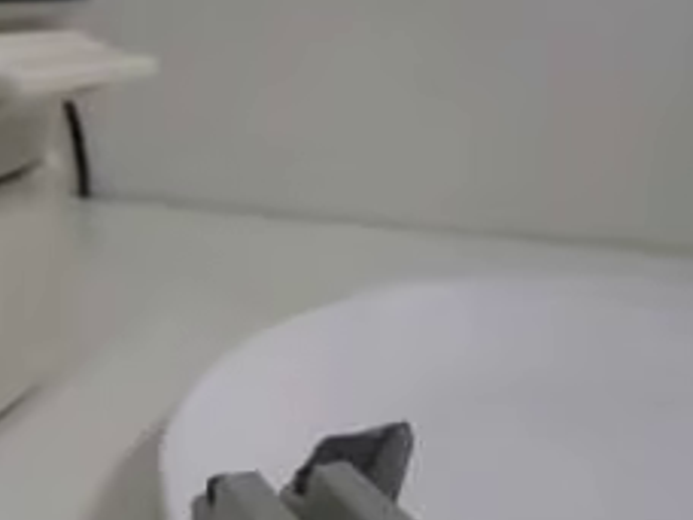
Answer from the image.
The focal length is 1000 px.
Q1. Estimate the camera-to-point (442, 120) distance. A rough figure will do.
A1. 25 inches

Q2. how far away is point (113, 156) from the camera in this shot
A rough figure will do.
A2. 27 inches

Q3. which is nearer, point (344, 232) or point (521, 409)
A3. Point (521, 409)

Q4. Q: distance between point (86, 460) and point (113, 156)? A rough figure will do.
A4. 14 inches

